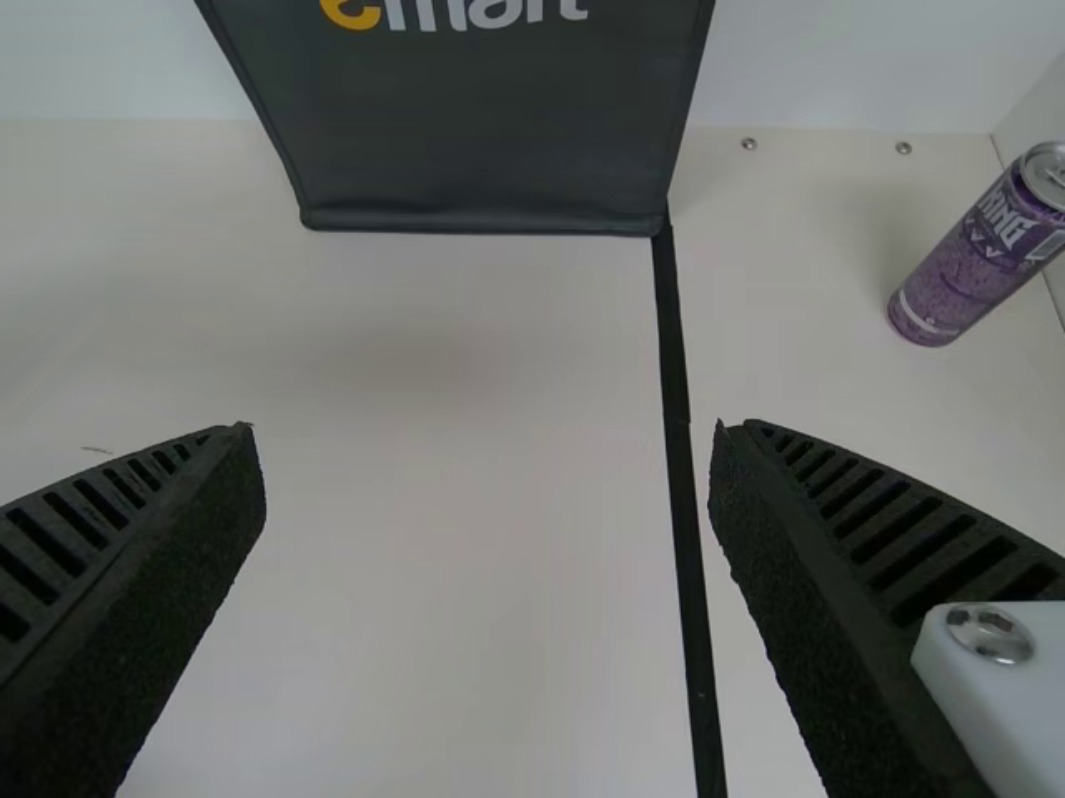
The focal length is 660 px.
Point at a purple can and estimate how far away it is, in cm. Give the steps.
Position in the image: (1010, 233)
Edge pixels: (962, 218), (1027, 280)
Apparent size = sqrt((1027 - 962)^2 + (280 - 218)^2) = 90 px
Real size ≈ 5.6 cm
Depth = focal length * real size / apparent size = 660 * 5.6 / 90 = 41.1 cm
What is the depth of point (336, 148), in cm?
47.2
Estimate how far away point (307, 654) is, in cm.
40.2
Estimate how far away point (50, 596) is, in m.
0.07
